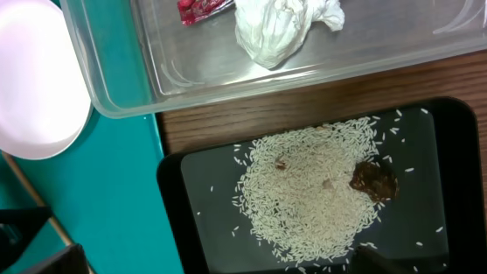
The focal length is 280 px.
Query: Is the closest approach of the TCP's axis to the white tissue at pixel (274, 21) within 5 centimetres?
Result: nope
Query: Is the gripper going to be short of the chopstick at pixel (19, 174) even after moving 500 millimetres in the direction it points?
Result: nope
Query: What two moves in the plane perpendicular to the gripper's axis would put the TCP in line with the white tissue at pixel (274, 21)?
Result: The in-plane displacement from the gripper axis to the white tissue at pixel (274, 21) amounts to 4.3 centimetres to the right and 7.5 centimetres up.
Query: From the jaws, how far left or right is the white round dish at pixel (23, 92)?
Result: It's 23.7 centimetres to the left.
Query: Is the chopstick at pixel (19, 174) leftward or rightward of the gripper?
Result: My answer: left.
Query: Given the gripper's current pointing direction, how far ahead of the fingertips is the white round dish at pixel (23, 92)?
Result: It's 27.0 centimetres.
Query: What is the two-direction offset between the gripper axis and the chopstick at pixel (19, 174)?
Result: The alignment correction needed for the chopstick at pixel (19, 174) in the tool frame is 26.2 centimetres to the left and 10.6 centimetres down.
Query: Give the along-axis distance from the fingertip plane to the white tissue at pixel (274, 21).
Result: The white tissue at pixel (274, 21) is 16.7 centimetres ahead.
